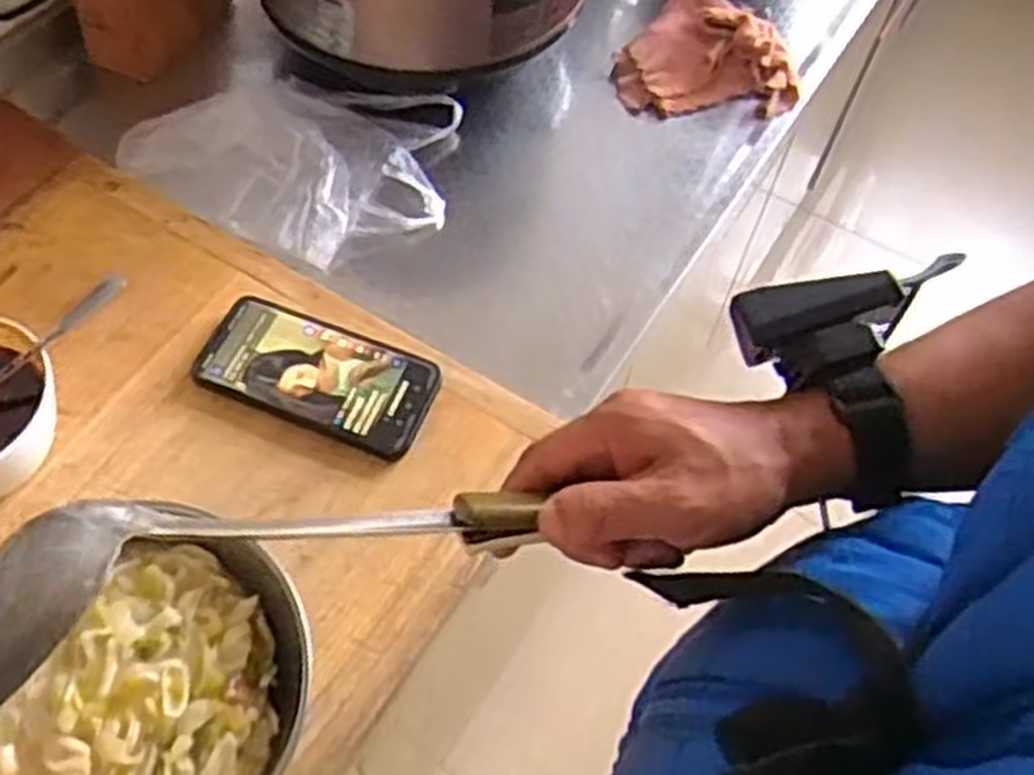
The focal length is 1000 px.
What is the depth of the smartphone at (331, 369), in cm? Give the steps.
Edge pixels: (212, 332), (425, 418)
Physical size across the line of sight ≈ 15.2 cm
Size in the image = √((425 - 212)² + (418 - 332)²) = 230 px
Distance = focal length × physical size / size in the image = 1000 × 15.2 / 230 = 66.1 cm
